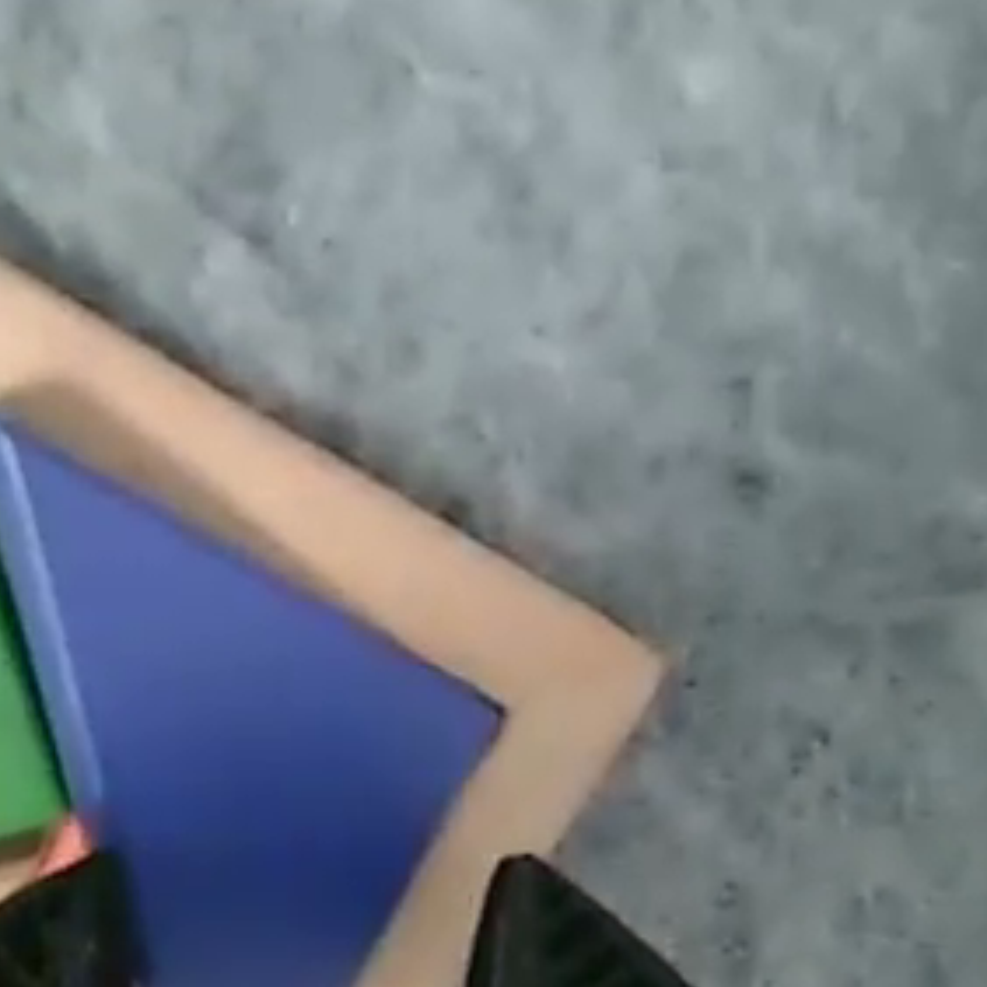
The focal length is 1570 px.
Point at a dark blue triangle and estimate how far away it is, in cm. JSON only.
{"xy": [267, 761], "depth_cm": 12.4}
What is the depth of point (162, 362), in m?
0.12
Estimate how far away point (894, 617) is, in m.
0.13
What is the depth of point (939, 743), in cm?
13.8
